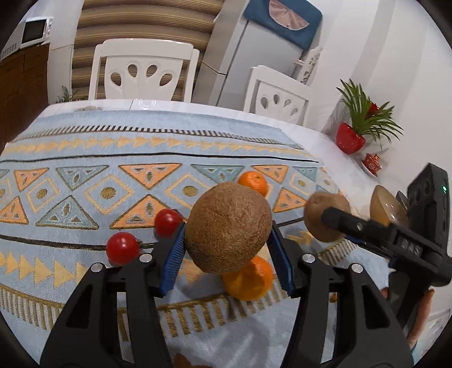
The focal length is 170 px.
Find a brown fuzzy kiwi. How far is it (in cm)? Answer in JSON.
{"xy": [228, 226], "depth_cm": 8.9}
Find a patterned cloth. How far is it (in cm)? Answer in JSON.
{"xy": [84, 177], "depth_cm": 16.1}
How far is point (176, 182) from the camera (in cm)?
21.0
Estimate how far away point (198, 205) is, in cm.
10.2
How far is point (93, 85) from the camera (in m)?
0.371
